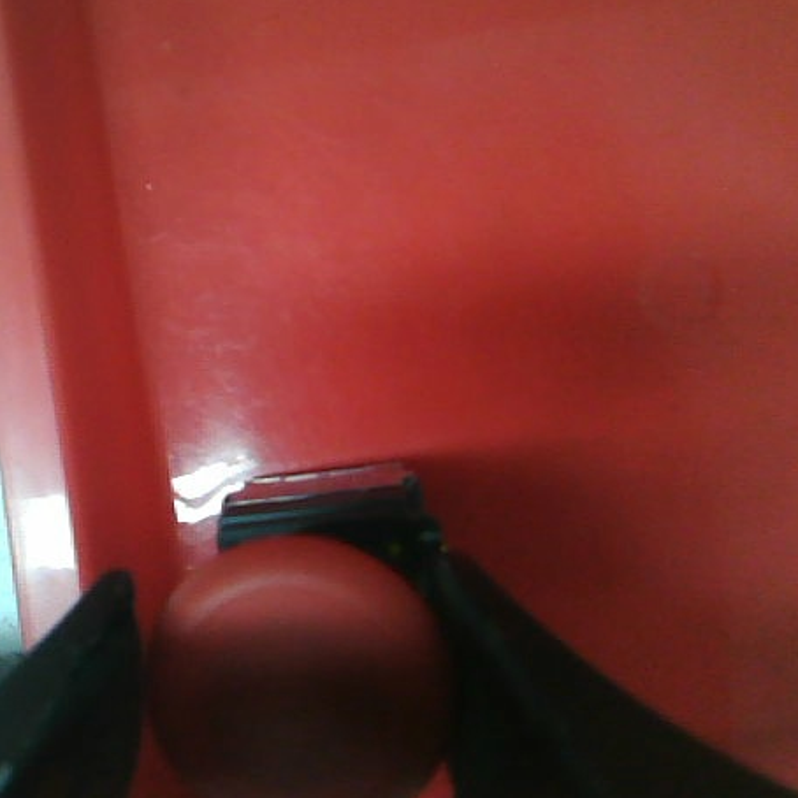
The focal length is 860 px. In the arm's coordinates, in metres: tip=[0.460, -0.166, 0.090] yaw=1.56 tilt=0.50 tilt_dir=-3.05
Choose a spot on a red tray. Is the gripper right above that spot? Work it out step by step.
Red tray: pixel (508, 243)
Going straight down, the gripper lands at: (290, 631)
Gap right in the picture ≈ 0.042 m
Gap up in the picture ≈ 0.066 m
Picture right, in the arm's axes = (cos(yaw), sin(yaw)) = (cos(1.56), sin(1.56)) = (0.011, 1.000)
Picture up, in the arm's axes = (-sin(yaw), cos(yaw)) = (-1.000, 0.011)
Move = gap right × picture right + gap up × picture up = 0.042 × (0.011, 1.000) + 0.066 × (-1.000, 0.011) = (-0.066, 0.043) m
Target = tip + move = (0.460, -0.166) + (-0.066, 0.043) = (0.394, -0.123) m
Length of the move = √((-0.066)² + 0.043²) = 0.079 m
Lined up (within 0.02 m)? 0.079 ≥ 0.02, so no
